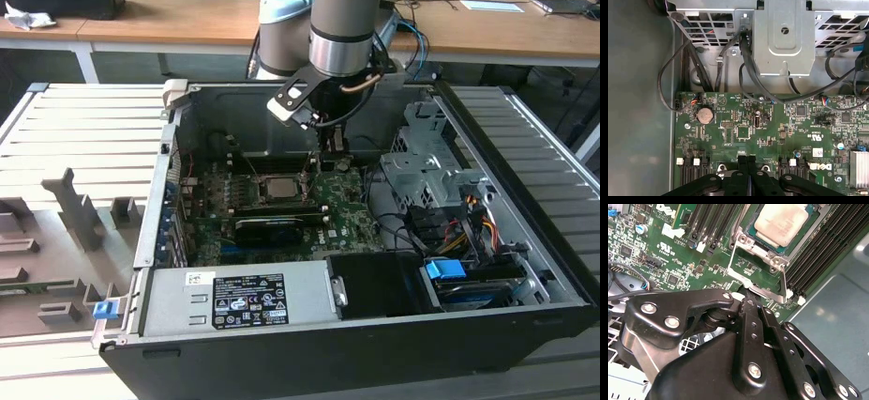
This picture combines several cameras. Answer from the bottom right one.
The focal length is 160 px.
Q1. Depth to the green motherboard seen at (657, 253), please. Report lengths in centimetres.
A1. 18.4 centimetres

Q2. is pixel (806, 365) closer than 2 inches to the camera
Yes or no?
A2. no

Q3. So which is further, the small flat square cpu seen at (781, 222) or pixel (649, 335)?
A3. the small flat square cpu seen at (781, 222)

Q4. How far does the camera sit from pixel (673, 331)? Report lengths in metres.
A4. 0.065 metres

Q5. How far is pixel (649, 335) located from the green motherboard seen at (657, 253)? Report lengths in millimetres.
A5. 148 millimetres

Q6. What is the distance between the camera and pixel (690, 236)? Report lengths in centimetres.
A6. 16.4 centimetres

